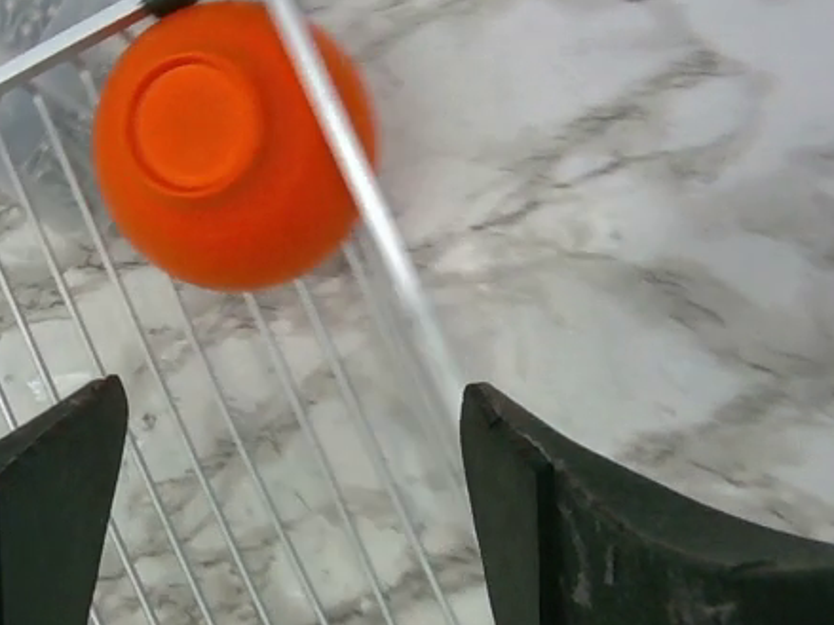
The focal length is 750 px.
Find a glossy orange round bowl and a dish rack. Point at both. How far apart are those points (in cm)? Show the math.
Glossy orange round bowl: pixel (223, 185), depth ≈ 24.2 cm
Dish rack: pixel (289, 601), depth ≈ 35.2 cm
Offset across the image ≈ 18.0 cm
Depth offset = 35.2 − 24.2 = 11.0 cm
Total distance = √(offset across the image² + depth offset²) = √(18.0² + 11.0²) = 21.1 cm
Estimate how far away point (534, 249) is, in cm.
33.3
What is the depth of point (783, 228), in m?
0.318
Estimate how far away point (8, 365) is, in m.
0.369
